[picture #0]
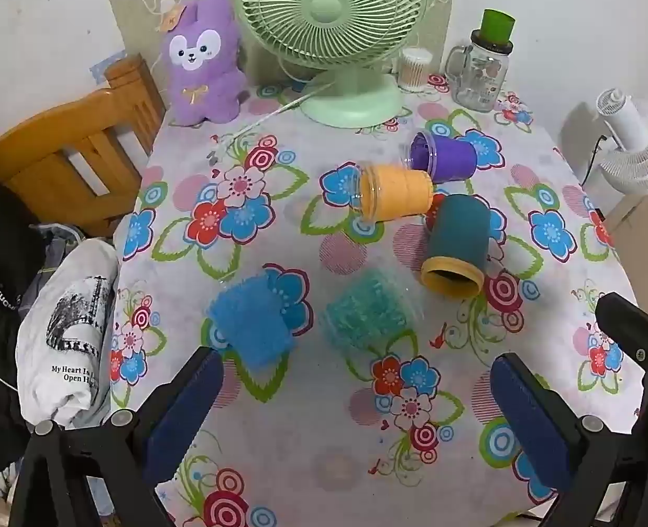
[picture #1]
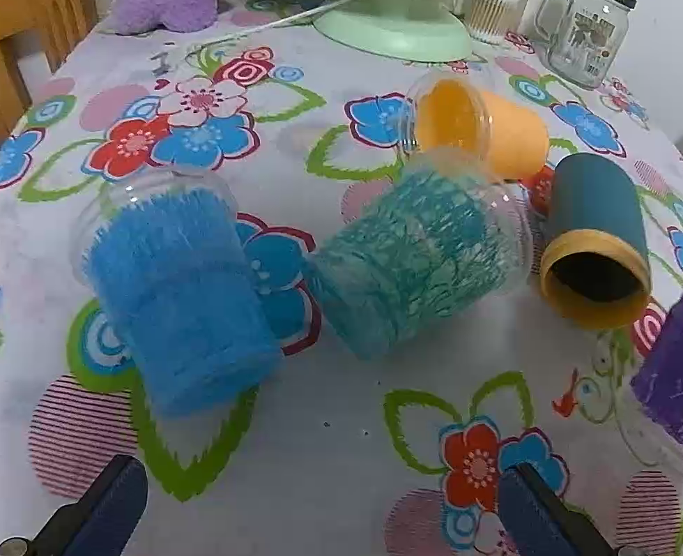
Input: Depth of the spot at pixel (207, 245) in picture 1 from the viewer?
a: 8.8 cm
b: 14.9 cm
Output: b
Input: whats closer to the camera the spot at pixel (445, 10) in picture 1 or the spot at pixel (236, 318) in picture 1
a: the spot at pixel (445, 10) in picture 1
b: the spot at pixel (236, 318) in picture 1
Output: b
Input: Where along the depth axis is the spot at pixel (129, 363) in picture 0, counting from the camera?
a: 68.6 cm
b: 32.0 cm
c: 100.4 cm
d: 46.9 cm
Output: b
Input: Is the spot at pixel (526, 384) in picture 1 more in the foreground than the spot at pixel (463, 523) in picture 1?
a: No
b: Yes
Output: a
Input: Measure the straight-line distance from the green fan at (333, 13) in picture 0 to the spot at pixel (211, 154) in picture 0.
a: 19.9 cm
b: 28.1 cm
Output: b
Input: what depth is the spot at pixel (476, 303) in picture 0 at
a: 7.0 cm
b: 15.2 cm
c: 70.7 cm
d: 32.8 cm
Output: d
